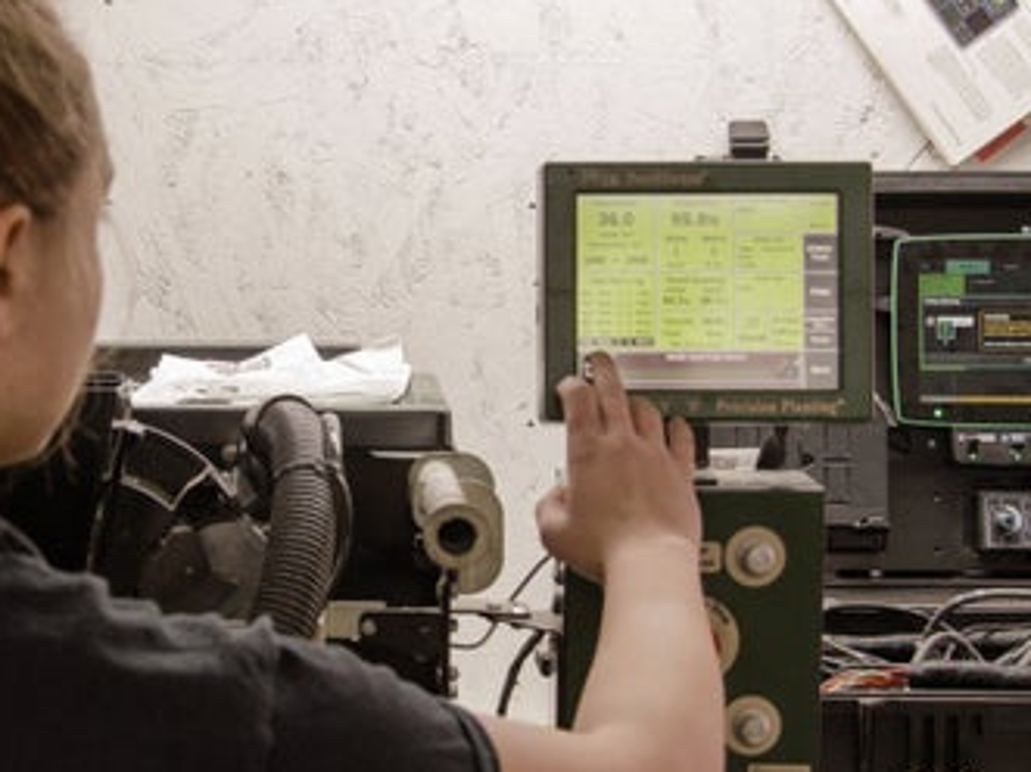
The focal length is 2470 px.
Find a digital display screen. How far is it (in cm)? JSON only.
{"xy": [714, 284], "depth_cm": 190.9}
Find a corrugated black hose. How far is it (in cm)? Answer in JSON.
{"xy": [297, 508], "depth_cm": 192.6}
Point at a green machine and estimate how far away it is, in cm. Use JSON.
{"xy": [745, 630], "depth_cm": 193.4}
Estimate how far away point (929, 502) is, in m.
2.554
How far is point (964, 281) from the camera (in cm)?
249.7
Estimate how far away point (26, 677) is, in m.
1.408
